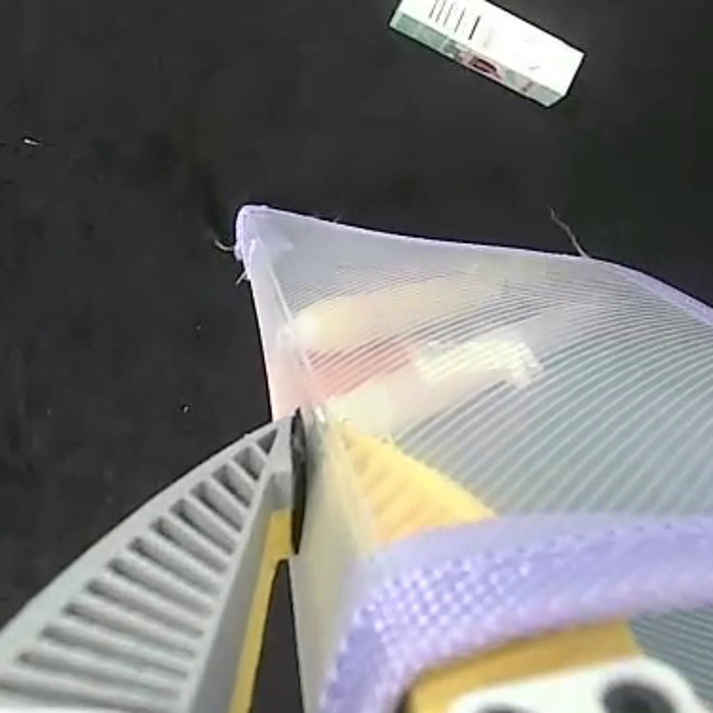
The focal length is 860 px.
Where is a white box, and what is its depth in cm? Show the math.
Position in the image: (447, 18)
Edge pixels: (471, 69), (502, 9)
Span in pixels = sqrt((502 - 471)^2 + (69 - 9)^2) = 68 px
Actual span ≈ 2.2 cm
Depth = focal length * actual span / span in pixels = 860 * 2.2 / 68 = 27.8 cm
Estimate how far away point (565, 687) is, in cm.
7.4
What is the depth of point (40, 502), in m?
0.273
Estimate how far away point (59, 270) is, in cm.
27.1
